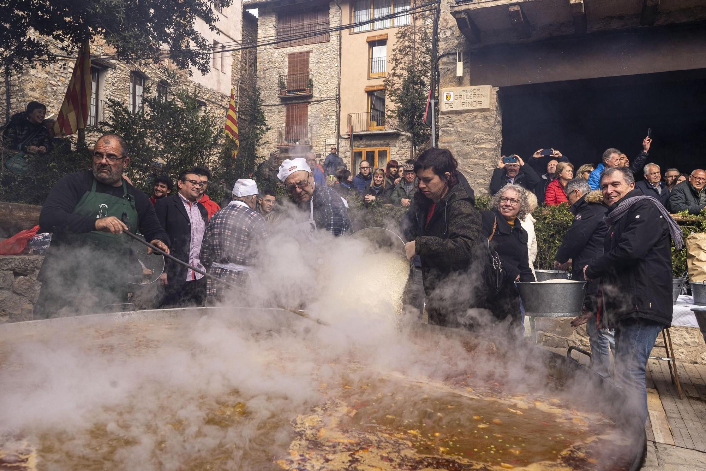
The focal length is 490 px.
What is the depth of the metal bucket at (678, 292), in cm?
397.3
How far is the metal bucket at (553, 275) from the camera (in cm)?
424.2
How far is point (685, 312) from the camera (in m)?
4.266
